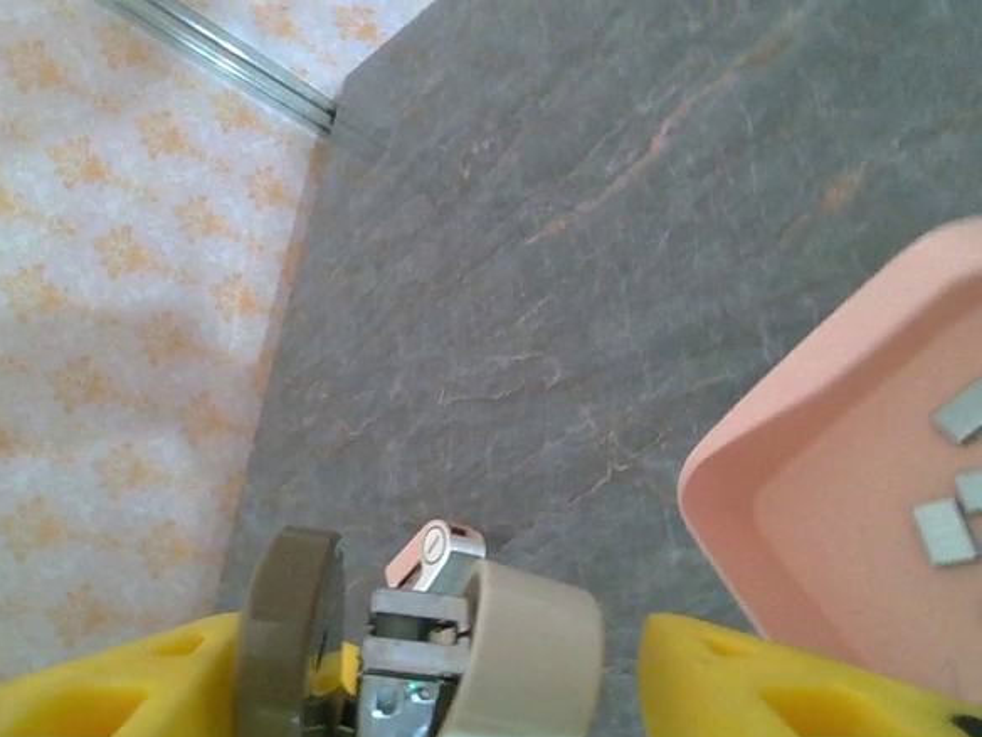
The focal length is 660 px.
Straight-line range from the fingertips to the pink tray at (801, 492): 200 mm.
